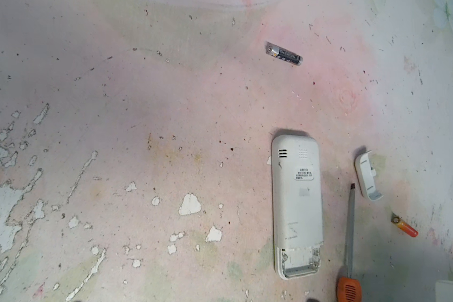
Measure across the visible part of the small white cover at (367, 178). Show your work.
Physical span ≈ 5.9 cm
Edge pixels: (361, 153), (373, 200)
Apparent span = sqrt((373 - 361)^2 + (200 - 153)^2) = 49 px
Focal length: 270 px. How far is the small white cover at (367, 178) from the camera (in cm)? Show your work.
Depth = focal length * physical span / apparent span = 270 * 5.9 / 49 = 32.5 cm
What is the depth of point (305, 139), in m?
0.284
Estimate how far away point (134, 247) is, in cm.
22.0
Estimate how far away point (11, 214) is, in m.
0.187
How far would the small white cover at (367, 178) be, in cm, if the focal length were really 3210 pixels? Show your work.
Depth = focal length * physical span / apparent span = 3210 * 5.9 / 49 = 386.5 cm
